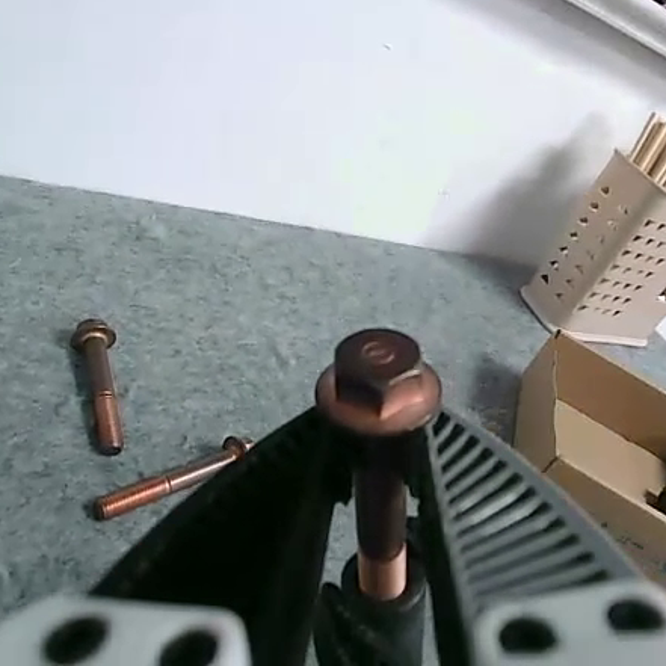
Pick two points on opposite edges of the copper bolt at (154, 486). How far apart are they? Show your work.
Real size ≈ 7.4 cm
Endpoints: (94, 515), (253, 441)
Apparent size = √((253 - 94)² + (515 - 441)²) = 175 px
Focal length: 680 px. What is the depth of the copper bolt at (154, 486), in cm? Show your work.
Depth = focal length × real size / apparent size = 680 × 7.4 / 175 = 28.8 cm
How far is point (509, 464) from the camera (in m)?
0.10
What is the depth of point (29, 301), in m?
0.35
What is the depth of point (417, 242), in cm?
62.4
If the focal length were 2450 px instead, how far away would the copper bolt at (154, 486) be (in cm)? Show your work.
Depth = focal length × real size / apparent size = 2450 × 7.4 / 175 = 103.6 cm
